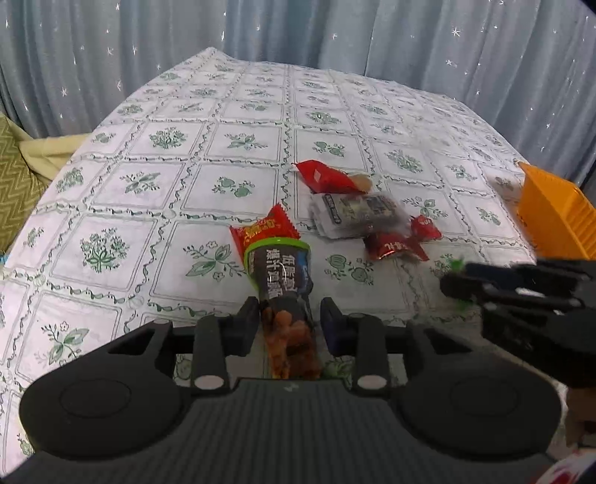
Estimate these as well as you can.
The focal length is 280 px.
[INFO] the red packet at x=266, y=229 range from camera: 19.7 cm
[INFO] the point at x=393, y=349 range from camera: 9.2 cm
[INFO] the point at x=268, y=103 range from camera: 39.7 cm
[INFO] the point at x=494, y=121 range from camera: 76.5 cm
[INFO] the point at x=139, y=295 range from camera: 17.1 cm
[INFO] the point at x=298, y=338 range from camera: 13.2 cm
